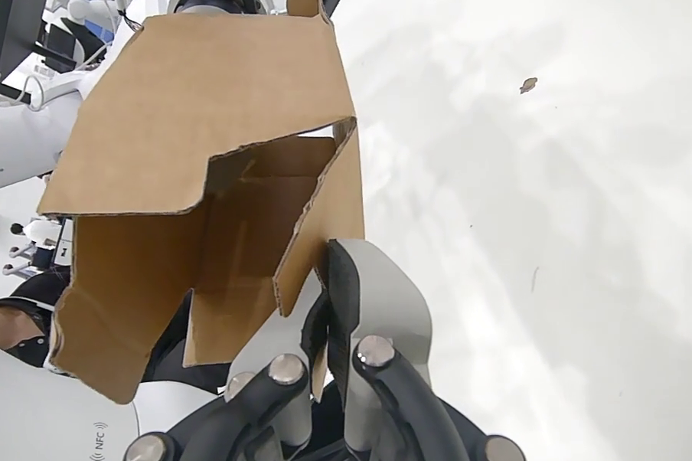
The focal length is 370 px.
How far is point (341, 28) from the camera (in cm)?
55.5
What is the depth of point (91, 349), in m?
0.102
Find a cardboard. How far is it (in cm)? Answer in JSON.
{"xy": [192, 176], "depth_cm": 9.8}
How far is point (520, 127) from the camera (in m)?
0.284
